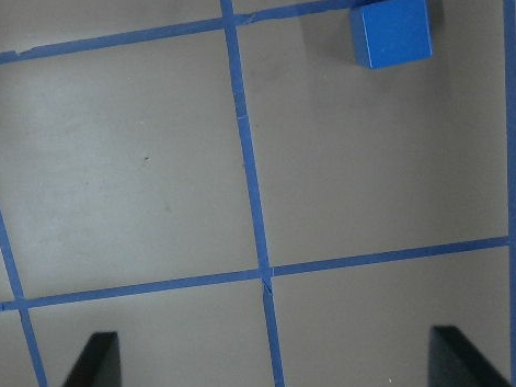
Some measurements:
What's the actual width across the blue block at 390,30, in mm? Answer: 58
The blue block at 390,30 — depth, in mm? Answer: 393
